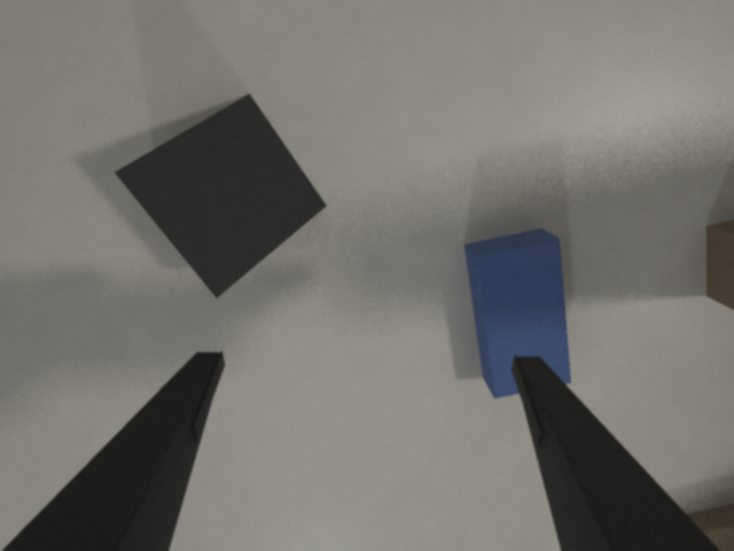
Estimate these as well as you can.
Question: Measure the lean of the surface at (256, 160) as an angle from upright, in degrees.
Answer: 49 deg.

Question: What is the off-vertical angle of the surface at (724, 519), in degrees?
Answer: 1 deg.

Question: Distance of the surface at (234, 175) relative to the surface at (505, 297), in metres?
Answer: 0.115 m.

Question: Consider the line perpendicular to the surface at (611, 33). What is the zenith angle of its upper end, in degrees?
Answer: 0 deg.

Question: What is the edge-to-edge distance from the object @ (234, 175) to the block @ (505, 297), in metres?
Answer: 0.060 m.

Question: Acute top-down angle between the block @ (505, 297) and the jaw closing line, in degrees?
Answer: 78 deg.

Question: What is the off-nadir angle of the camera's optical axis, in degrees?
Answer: 18 deg.

